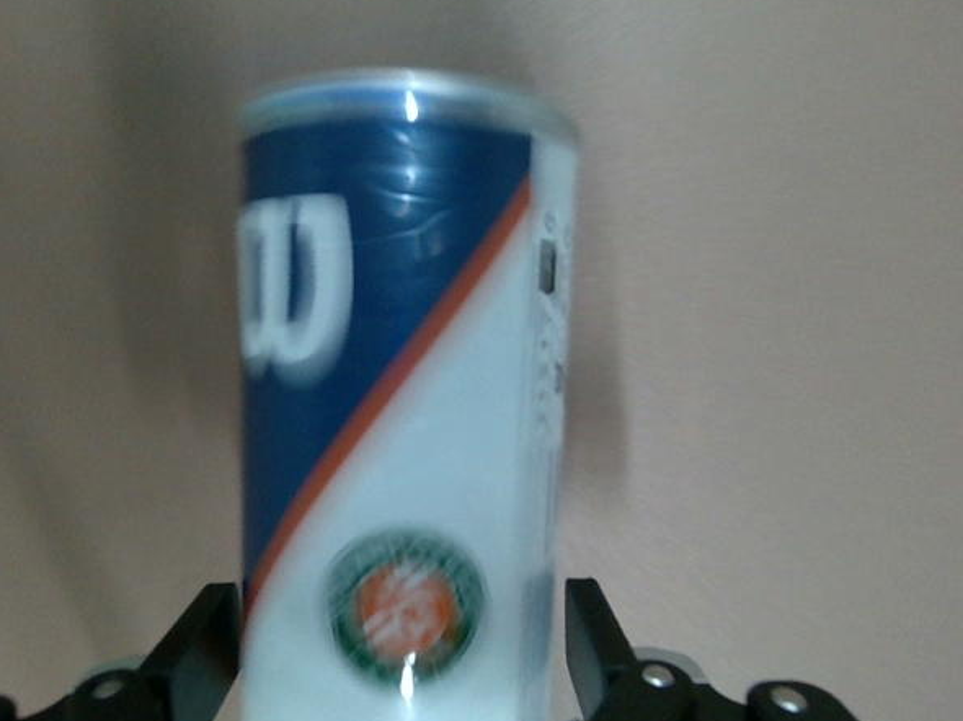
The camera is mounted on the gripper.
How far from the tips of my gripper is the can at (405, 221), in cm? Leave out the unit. 10.3
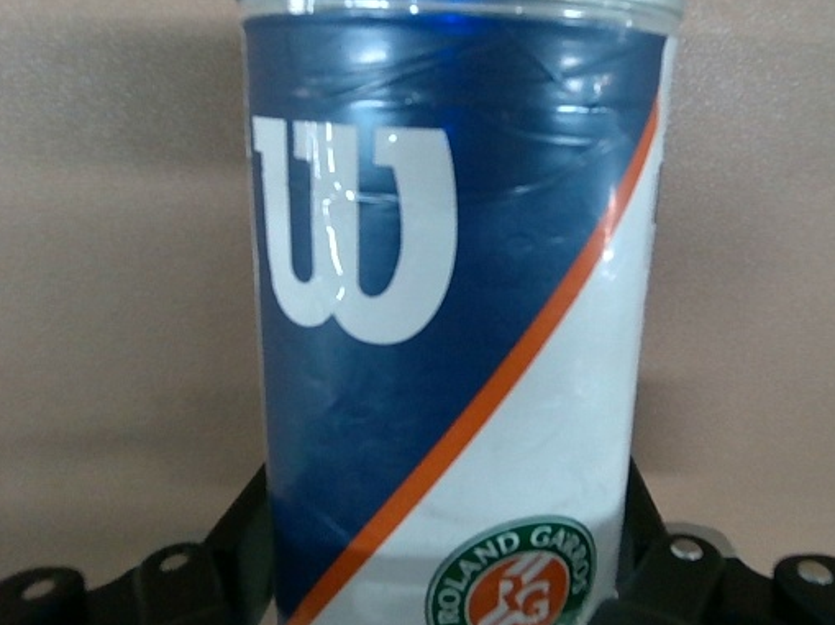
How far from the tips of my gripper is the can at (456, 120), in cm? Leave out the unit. 11.3
